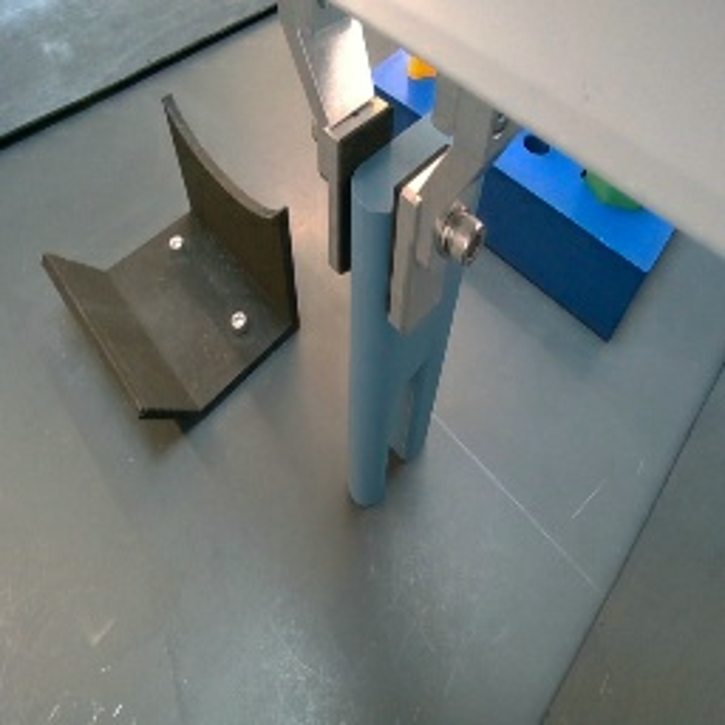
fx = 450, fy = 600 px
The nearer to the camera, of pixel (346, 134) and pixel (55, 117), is pixel (346, 134).
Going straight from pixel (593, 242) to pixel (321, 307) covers 17.4 centimeters.
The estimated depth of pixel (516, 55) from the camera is 6.5 centimeters.
